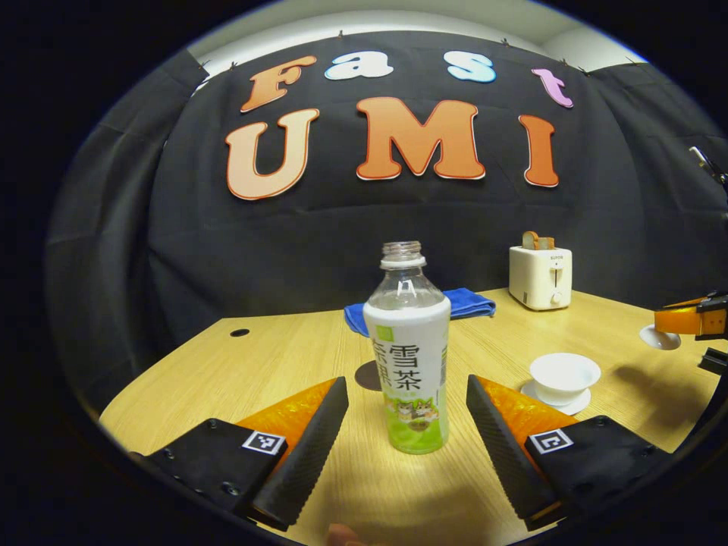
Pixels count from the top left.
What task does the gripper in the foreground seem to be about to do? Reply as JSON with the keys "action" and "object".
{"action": "grasp", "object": "plastic bottle"}
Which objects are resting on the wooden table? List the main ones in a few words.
Bottle, blue cloth, toaster with bread, white bowl-shaped cup on a saucer
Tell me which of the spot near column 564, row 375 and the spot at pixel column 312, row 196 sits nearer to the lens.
The spot near column 564, row 375 is nearer the lens.
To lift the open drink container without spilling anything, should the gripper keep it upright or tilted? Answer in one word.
Upright
